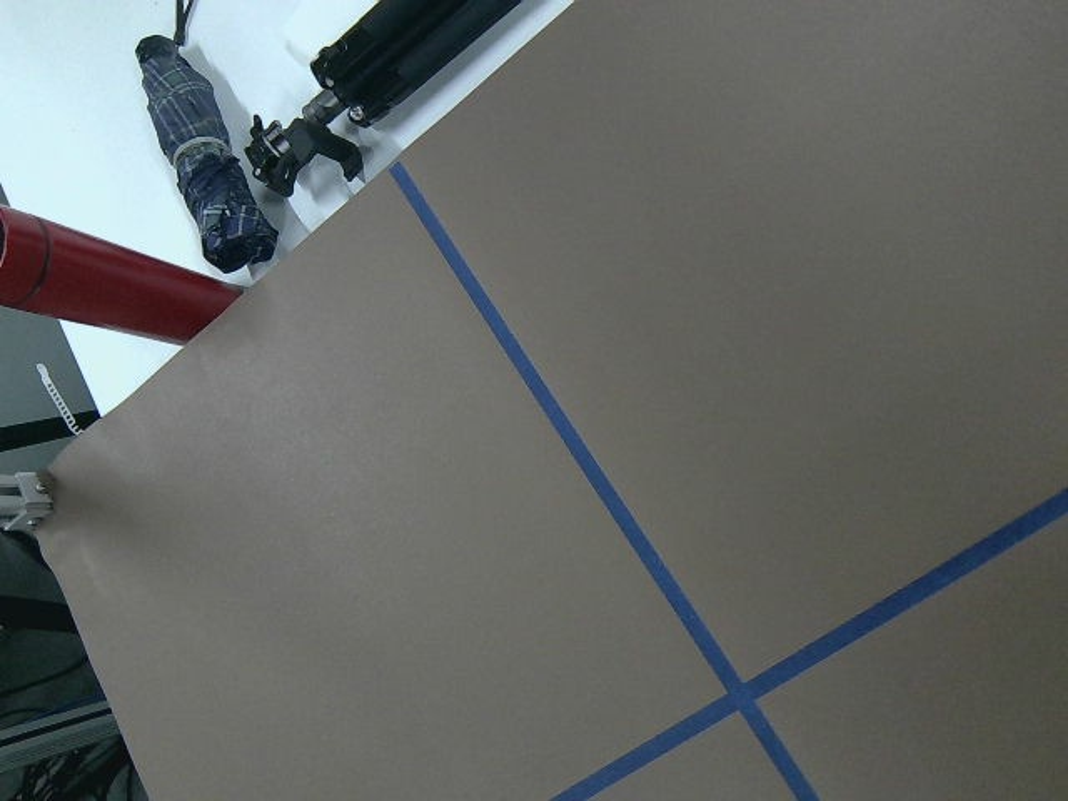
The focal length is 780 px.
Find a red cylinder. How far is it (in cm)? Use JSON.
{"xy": [64, 274], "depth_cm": 52.1}
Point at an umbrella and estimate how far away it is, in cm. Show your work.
Pixel: (239, 237)
Edges: (172, 162), (228, 140)
Span in pixels = √((228 − 172)² + (162 − 140)²) = 60 px
Physical span ≈ 5.1 cm
Depth = focal length × physical span ÷ span in pixels = 780 × 5.1 ÷ 60 = 66.3 cm
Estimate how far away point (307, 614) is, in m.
0.52
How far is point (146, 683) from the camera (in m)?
0.57
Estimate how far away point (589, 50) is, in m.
0.49
